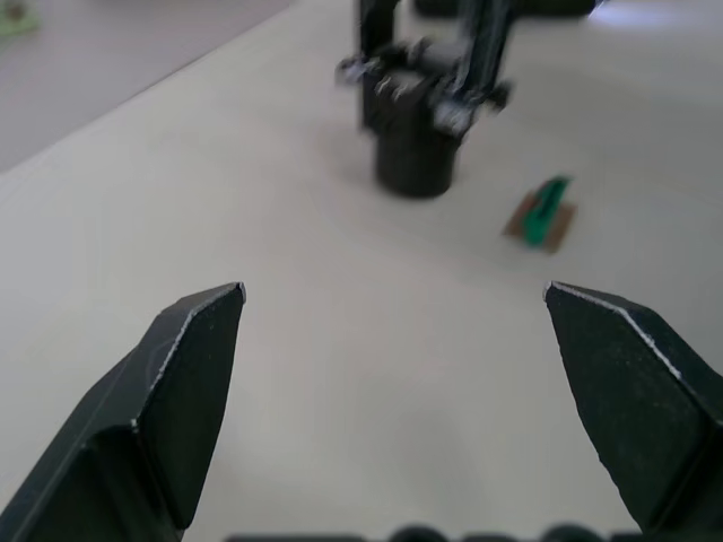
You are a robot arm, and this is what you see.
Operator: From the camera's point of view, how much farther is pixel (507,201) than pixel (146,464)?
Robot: 7.5 inches
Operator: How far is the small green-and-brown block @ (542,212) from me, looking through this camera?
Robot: 8.8 inches
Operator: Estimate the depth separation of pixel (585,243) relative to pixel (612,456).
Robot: 5.9 inches
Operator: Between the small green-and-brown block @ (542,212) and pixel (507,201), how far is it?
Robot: 1.2 inches
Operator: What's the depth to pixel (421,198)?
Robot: 9.8 inches
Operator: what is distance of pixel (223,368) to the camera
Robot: 3.4 inches
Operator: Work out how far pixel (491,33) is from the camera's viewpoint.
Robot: 7.0 inches
